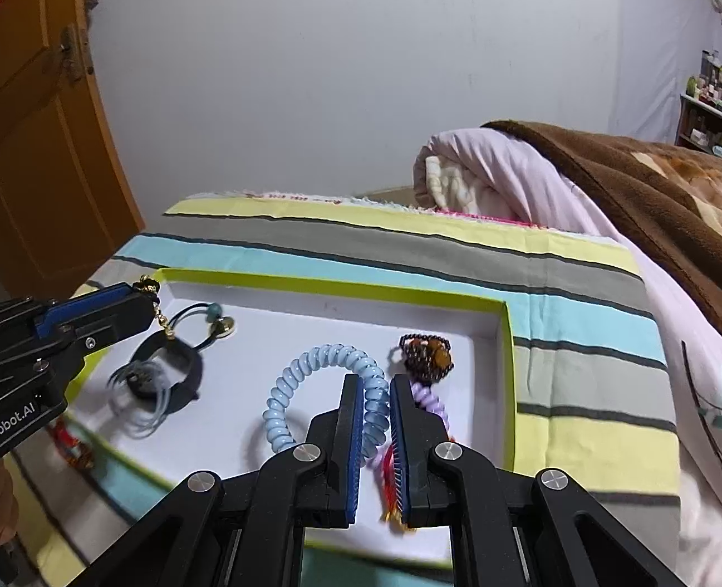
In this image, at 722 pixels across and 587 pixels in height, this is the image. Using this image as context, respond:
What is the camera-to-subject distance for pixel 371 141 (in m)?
1.176

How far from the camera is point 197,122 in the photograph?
1010 millimetres

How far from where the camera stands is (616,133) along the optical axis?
1.232 meters

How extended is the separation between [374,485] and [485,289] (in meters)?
0.166

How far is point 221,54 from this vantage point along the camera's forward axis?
86.9 centimetres

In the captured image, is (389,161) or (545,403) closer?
(545,403)

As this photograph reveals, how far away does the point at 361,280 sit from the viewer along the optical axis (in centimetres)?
27.3

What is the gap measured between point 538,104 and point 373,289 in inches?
55.04

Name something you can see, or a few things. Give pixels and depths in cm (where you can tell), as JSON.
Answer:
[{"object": "orange door", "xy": [24, 120]}, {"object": "teal bead", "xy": [214, 311], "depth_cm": 24.6}, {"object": "light blue spiral hair tie", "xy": [314, 365]}]

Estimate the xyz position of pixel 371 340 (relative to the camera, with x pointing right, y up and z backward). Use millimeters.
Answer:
(7, -31, -224)

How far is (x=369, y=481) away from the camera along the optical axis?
0.506ft

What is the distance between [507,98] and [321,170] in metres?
0.796

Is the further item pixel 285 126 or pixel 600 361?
pixel 285 126

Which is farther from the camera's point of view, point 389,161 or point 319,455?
point 389,161

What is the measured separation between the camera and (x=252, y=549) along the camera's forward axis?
0.154 ft

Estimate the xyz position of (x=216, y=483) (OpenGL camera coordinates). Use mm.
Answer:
(-34, -43, -65)

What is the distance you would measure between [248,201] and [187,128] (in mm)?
915

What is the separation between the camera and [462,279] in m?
0.261
